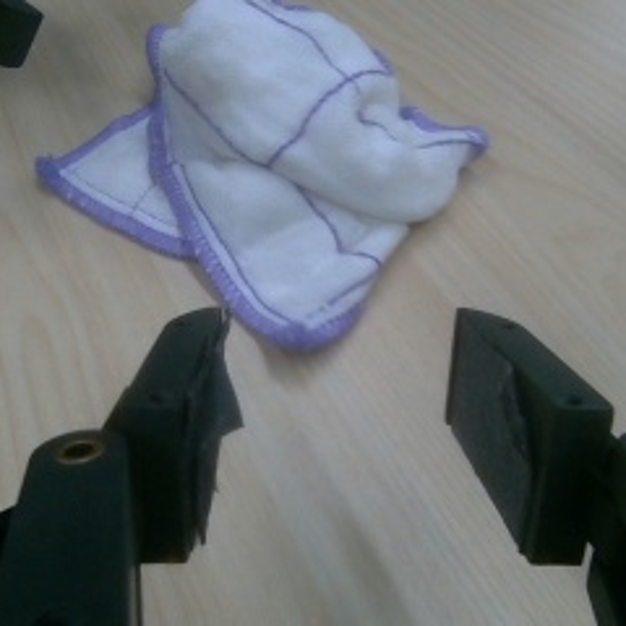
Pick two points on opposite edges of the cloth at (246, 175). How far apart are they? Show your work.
Real size ≈ 9.8 cm
Opposite edges: (181, 260), (355, 35)
Size in the image = √((355 - 181)² + (260 - 35)²) = 284 px
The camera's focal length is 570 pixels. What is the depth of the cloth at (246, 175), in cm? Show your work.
Depth = focal length · real size / size in the image = 570 · 9.8 / 284 = 19.7 cm
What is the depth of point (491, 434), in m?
0.09
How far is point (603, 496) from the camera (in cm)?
7.0
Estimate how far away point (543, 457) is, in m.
0.07
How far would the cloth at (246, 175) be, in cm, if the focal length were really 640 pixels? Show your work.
Depth = focal length · real size / size in the image = 640 · 9.8 / 284 = 22.1 cm
